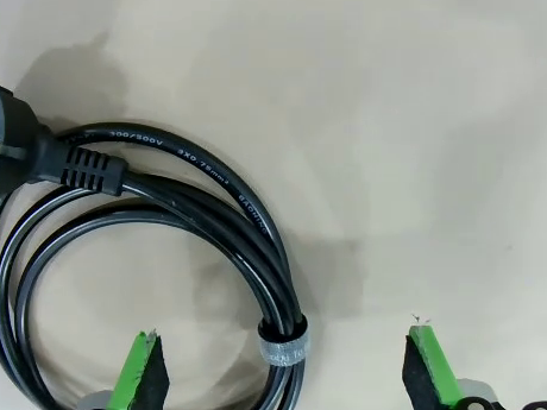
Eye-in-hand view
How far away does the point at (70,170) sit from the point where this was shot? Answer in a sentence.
From where the picture was taken, the point at (70,170) is about 12.5cm away.
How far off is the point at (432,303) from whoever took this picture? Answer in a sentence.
The camera is separated from the point at (432,303) by 17.3cm.
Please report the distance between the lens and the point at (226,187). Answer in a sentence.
In this image, the depth of the point at (226,187) is roughly 14.7cm.
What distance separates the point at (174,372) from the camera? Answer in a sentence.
The depth of the point at (174,372) is 17.4cm.
